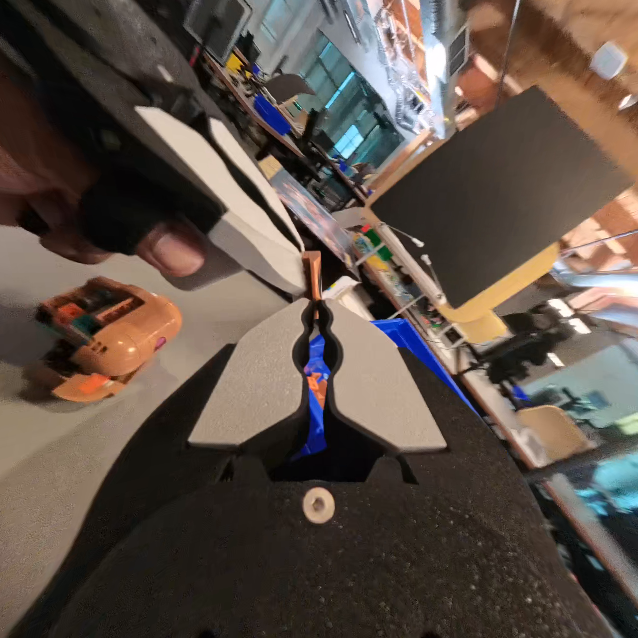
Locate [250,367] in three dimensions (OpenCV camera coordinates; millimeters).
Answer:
(-22, 15, 85)

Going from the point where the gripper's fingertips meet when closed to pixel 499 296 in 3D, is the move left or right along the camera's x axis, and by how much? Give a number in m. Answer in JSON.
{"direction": "right", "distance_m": 0.347}

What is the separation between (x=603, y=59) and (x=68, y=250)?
4.062 metres

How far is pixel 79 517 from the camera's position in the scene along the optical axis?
13.4 cm

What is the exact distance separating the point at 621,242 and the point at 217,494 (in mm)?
6371

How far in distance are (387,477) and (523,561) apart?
0.024 m

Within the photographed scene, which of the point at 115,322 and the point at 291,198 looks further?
the point at 291,198

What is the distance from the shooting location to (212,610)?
3.8 cm

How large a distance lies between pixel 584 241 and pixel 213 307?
22.217 ft

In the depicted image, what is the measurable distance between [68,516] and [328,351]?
15.5 cm

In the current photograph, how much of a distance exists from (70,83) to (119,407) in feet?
0.557

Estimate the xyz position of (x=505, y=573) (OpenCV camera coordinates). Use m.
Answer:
(0.030, 0.040, 0.043)

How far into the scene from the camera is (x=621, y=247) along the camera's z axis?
422.3 centimetres

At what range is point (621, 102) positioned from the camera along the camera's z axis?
299.3 centimetres

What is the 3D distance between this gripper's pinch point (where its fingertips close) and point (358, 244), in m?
1.751

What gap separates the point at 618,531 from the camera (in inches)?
78.51

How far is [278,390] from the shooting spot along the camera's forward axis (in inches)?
3.04

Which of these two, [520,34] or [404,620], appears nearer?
[404,620]

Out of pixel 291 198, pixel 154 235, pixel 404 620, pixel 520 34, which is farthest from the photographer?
pixel 520 34

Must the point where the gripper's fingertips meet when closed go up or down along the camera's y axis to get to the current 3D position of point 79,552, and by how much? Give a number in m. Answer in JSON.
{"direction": "down", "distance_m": 0.049}

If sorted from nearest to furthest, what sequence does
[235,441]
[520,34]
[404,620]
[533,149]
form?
[404,620]
[235,441]
[533,149]
[520,34]

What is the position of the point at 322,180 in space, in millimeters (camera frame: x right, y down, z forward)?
(50, -1987, 3853)

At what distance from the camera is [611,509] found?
13.148 ft

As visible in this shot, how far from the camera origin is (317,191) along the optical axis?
16.092 ft

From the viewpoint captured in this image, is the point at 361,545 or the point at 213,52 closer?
the point at 361,545

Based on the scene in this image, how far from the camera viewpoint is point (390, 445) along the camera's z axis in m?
0.064

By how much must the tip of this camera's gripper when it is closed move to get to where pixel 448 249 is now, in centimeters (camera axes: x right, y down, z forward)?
(25.9, -13.0, 39.3)
